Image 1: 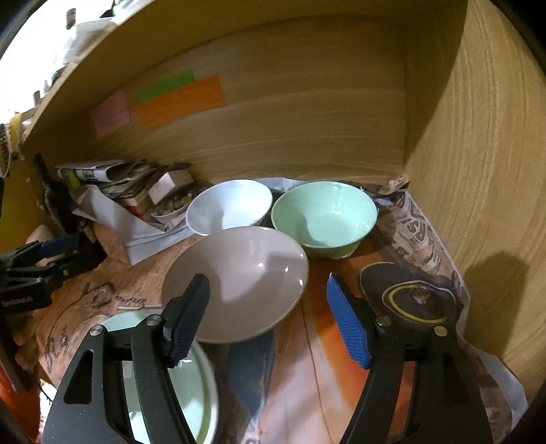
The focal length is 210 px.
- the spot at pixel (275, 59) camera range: 262 mm
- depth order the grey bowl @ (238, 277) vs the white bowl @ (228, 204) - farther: The white bowl
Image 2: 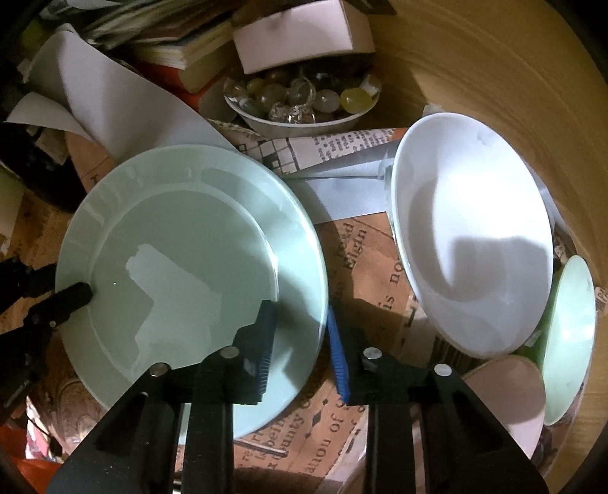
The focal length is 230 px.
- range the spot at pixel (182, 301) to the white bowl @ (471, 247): 198 mm
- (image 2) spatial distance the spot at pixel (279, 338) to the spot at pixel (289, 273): 36 mm
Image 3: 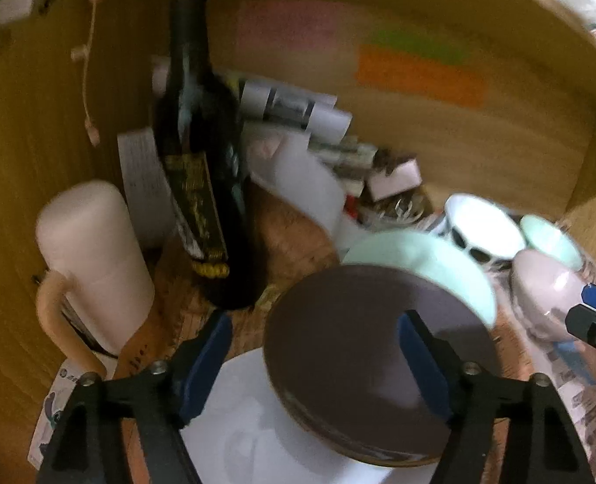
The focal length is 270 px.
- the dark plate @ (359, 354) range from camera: 192 mm
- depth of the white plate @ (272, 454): 141 mm
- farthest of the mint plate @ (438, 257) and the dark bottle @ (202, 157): The mint plate
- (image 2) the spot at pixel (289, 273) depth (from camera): 127 mm
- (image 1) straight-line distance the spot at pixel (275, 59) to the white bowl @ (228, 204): 277 mm
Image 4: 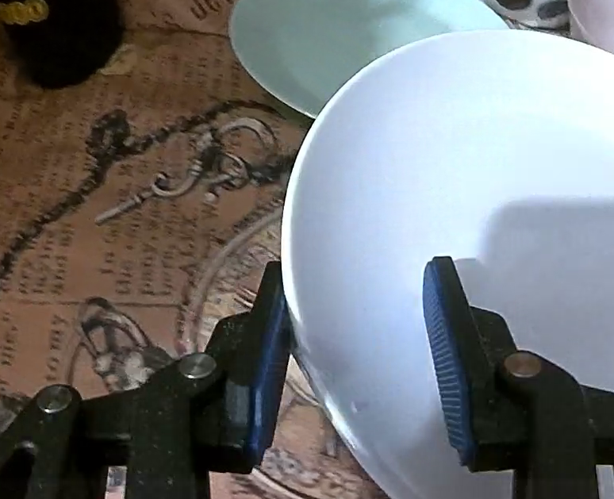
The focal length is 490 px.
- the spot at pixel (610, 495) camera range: 99 mm
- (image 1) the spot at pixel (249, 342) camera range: 194 mm
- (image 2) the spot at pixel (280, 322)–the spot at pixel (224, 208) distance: 75 mm
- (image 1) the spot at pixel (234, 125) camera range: 350 mm
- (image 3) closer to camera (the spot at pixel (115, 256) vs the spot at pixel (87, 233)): The spot at pixel (87, 233)
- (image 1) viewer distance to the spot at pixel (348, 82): 264 mm
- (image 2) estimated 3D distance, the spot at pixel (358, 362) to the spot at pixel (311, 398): 64 mm
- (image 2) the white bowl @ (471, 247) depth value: 137 mm
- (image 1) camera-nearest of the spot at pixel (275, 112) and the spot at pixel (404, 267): The spot at pixel (404, 267)
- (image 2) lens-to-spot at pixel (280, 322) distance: 122 mm
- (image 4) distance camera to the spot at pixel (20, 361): 162 mm
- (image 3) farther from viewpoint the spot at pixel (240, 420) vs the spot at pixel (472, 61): The spot at pixel (472, 61)
